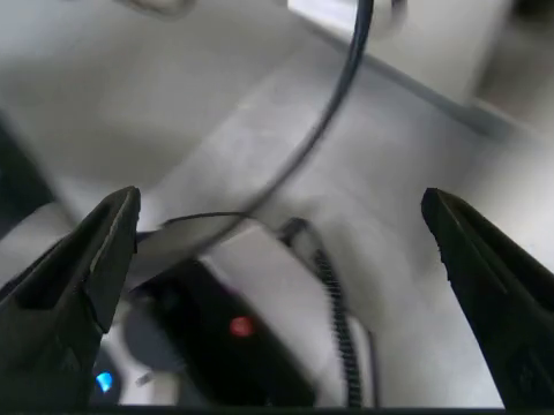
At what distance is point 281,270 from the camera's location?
0.69 meters

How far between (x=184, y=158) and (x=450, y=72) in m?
0.56

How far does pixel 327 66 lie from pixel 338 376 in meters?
0.64

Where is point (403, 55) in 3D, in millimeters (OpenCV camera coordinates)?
(166, -202, 508)

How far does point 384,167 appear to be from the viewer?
0.76 m

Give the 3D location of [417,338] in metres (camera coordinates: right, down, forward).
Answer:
(0.237, 0.223, 0.659)

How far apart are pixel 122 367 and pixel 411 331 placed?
0.47 meters

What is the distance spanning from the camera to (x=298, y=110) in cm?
82.6

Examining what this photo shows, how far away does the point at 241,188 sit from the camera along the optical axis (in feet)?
2.68

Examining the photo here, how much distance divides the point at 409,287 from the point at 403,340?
0.09 meters

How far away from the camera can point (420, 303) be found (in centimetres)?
67.5

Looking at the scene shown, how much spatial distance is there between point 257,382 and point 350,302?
21.6 centimetres

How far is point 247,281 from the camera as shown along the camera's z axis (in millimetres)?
671

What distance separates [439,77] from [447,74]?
0.53 inches

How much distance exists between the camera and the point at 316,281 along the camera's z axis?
2.271 ft

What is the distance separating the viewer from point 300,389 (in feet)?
2.02

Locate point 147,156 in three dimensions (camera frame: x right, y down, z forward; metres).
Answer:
(-0.279, -0.110, 0.790)

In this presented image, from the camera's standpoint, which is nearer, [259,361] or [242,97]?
[259,361]

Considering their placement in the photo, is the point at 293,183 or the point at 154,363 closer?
the point at 154,363

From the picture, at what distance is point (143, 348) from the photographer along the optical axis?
53.1 centimetres
